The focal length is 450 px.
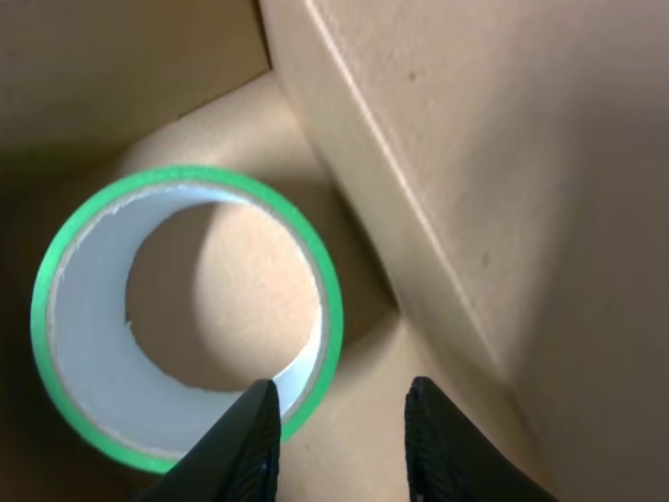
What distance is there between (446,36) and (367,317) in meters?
0.118

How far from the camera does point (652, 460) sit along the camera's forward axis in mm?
86

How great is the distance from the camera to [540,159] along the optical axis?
3.36 inches

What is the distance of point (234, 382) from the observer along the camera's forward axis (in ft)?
0.591

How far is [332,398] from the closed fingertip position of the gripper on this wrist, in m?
0.090

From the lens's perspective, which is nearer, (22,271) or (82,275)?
(82,275)

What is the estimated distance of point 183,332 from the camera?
17.9 cm

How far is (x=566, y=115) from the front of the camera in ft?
0.282

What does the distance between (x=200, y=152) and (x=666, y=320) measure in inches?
6.12

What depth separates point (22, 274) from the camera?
17.5 centimetres

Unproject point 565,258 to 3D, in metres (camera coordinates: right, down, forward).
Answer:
(0.044, 0.001, 0.085)

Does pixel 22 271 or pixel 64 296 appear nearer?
pixel 64 296

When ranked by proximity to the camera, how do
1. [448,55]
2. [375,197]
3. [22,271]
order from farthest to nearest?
[22,271] → [375,197] → [448,55]

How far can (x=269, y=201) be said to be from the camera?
0.129m

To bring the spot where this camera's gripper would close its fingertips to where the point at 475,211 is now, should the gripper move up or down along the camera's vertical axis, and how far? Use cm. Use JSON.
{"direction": "up", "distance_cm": 4.2}

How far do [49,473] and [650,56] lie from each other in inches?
8.27

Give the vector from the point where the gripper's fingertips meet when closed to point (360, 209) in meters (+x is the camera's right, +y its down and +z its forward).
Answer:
(0.007, -0.047, 0.049)

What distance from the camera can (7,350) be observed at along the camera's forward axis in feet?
0.536

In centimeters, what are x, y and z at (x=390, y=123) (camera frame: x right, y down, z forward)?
(1.1, -2.4, 8.5)

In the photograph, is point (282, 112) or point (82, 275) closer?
point (82, 275)

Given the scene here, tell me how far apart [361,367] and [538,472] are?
0.311 ft

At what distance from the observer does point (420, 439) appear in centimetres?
8.0

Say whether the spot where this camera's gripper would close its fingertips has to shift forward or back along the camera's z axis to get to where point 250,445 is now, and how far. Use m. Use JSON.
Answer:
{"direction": "back", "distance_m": 0.026}

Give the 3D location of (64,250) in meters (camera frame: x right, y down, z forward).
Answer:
(-0.076, 0.000, 0.128)

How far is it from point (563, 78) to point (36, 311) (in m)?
0.144

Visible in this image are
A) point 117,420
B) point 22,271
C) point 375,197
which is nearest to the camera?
point 375,197

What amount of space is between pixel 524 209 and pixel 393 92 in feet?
0.109
